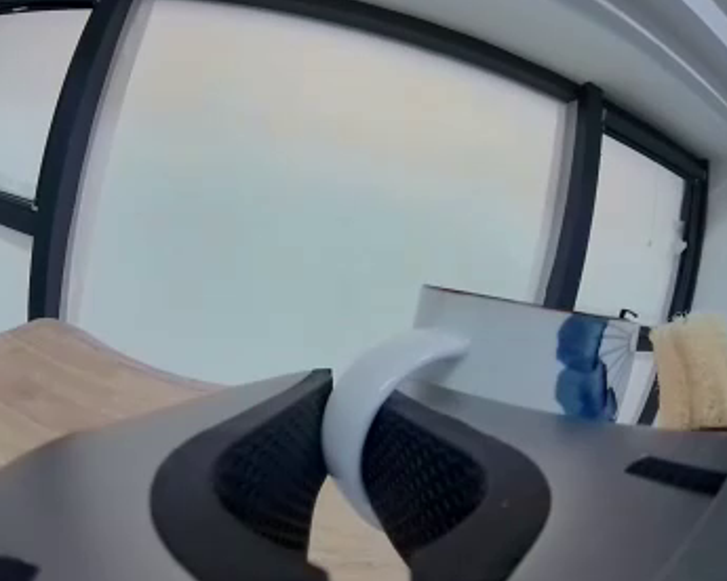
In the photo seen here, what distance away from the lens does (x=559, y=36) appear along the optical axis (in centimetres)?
68.4

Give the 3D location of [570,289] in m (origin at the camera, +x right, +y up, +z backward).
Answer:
(0.695, -0.020, -1.008)

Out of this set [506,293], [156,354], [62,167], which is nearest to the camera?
[62,167]

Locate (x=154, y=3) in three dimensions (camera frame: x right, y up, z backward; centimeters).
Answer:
(-67.2, 89.9, -63.5)

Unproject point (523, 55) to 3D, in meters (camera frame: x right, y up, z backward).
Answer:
(0.555, 0.743, -0.824)

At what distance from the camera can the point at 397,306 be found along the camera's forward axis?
0.992m

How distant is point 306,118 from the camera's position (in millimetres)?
823

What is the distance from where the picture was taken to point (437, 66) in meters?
0.854

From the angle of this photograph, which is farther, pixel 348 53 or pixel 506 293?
pixel 506 293

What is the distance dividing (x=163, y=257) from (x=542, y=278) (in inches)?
48.68

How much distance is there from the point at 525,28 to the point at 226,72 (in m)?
0.910

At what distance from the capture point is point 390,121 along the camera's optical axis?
0.868m

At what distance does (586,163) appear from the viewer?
93.3 cm

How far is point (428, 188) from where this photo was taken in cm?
93.4

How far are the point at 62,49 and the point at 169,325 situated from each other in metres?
0.989

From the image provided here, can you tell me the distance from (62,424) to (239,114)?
842mm

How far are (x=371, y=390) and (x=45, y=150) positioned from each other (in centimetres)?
113.1

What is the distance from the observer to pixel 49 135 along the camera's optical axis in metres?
0.604

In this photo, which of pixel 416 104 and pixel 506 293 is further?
pixel 506 293

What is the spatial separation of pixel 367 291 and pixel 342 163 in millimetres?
389

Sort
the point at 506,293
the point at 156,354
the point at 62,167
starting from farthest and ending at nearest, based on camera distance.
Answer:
the point at 506,293
the point at 156,354
the point at 62,167

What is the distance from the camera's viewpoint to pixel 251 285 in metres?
0.900
